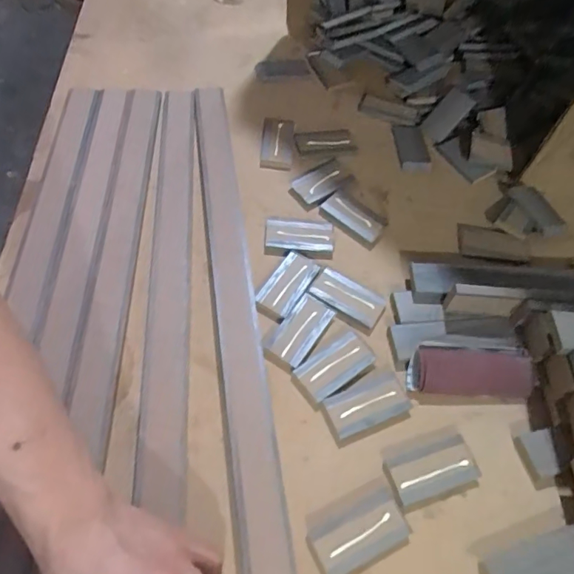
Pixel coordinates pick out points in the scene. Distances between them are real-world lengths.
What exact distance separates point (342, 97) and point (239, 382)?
1.527ft

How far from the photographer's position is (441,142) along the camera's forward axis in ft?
2.124

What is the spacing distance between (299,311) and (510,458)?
9.69 inches

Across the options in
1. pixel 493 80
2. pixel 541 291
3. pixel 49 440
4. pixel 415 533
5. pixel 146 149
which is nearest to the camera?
pixel 49 440

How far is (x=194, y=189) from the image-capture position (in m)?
0.578

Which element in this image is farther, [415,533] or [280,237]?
[280,237]

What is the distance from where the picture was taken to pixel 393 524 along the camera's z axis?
1.318ft

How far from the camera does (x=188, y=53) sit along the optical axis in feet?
2.476

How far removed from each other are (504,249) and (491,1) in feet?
1.335

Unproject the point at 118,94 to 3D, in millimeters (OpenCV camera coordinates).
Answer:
(-232, -265, 658)

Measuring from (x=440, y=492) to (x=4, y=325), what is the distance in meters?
0.370

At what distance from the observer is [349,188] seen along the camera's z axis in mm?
604

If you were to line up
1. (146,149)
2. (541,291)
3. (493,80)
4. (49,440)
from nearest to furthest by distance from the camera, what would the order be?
(49,440), (541,291), (146,149), (493,80)

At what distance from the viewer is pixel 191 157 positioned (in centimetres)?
60.5

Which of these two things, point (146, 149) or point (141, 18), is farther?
point (141, 18)

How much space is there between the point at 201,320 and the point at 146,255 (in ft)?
0.328

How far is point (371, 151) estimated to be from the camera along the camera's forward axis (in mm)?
663

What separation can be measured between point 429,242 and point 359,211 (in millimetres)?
93

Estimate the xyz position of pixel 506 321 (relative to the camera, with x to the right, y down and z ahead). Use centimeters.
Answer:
(23.1, 3.6, 50.2)

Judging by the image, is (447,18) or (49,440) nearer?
(49,440)

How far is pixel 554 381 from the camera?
45.6 centimetres

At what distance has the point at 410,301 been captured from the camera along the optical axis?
520 millimetres

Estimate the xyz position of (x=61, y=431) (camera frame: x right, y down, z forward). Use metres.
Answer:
(-0.148, 0.095, 0.313)
